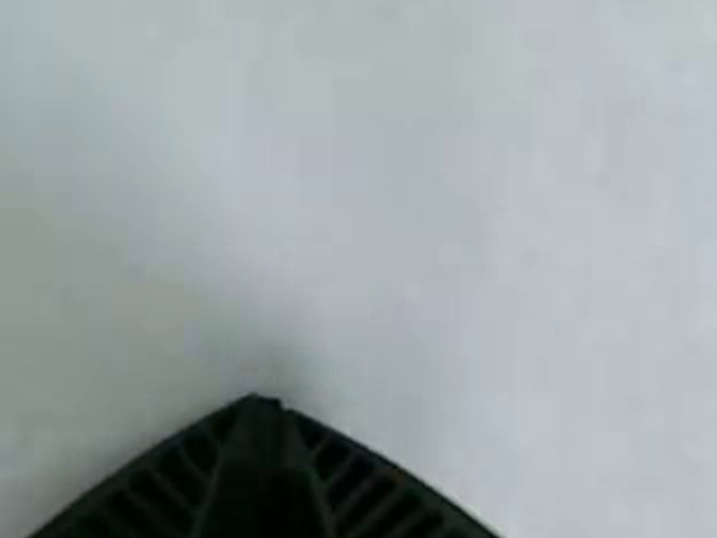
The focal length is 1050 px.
how far away is the spot at pixel (571, 372) from the camera in this shot
A: 2 in
B: 7 in
C: 3 in
D: 1 in
B
What distance is the spot at pixel (418, 184) from the camera at?
A: 6 in
B: 3 in
C: 29 in
D: 13 in
A
The spot at pixel (360, 119) from the spot at pixel (432, 413), distance?
A: 2 in
B: 1 in
C: 4 in
A
